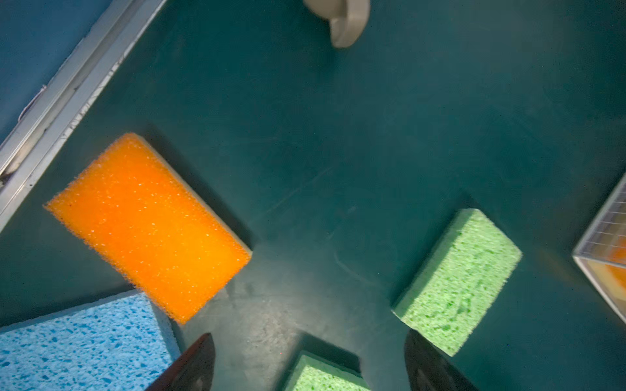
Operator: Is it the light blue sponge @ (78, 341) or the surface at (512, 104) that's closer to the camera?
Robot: light blue sponge @ (78, 341)
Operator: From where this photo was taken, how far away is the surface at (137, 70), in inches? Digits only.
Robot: 6.2
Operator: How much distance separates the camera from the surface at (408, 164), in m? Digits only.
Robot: 0.201
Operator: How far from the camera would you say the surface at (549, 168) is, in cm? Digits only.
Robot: 23.1
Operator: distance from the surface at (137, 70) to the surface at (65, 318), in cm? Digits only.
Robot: 17.0
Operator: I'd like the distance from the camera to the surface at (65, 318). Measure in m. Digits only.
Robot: 0.151
